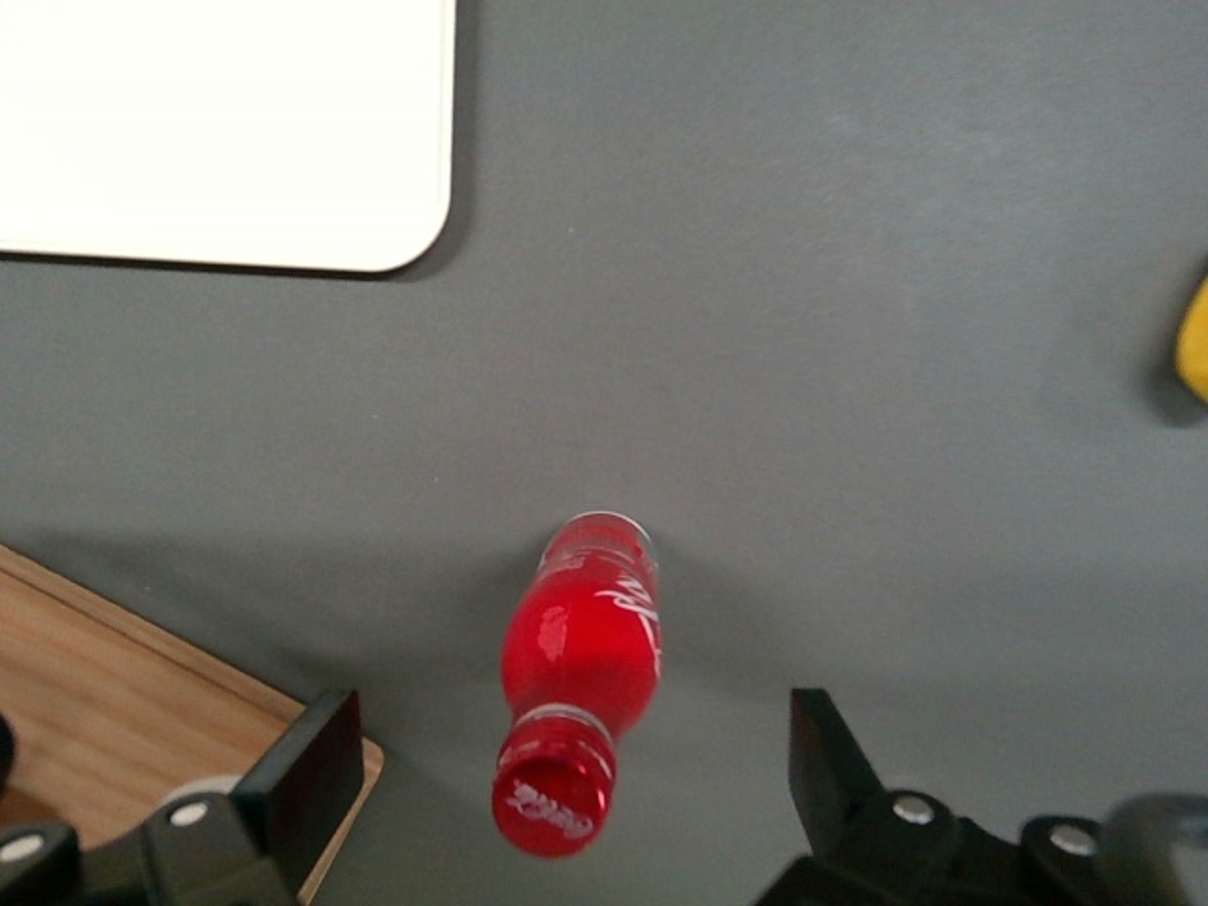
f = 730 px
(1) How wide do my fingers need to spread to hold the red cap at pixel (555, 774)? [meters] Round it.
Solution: about 0.03 m
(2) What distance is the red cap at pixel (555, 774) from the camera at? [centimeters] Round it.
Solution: about 16 cm
